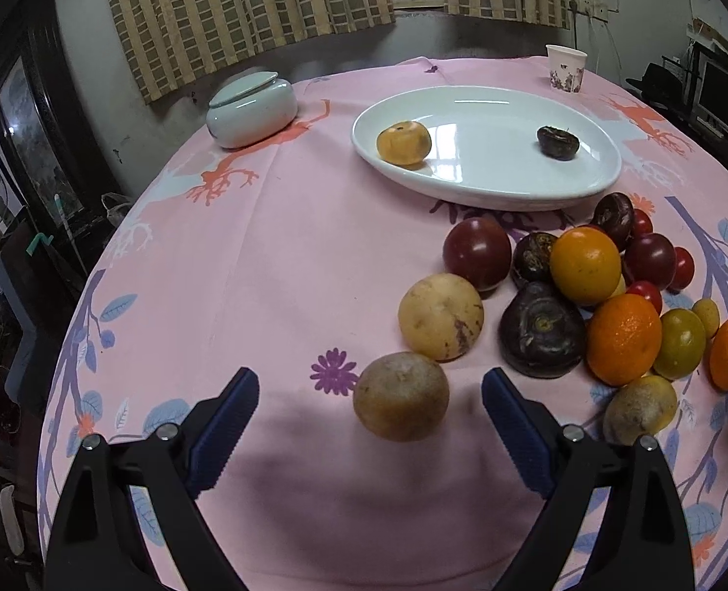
**Question:** Camera-to-spot at pixel (205, 412) range?
**Answer:** 8.0 cm

**Question:** What's the camera's distance to the spot at pixel (325, 44)?
**Answer:** 74.8 cm

**Question:** Please verify whether the lens is less than 33 cm from the spot at pixel (394, 173).
**Answer:** yes

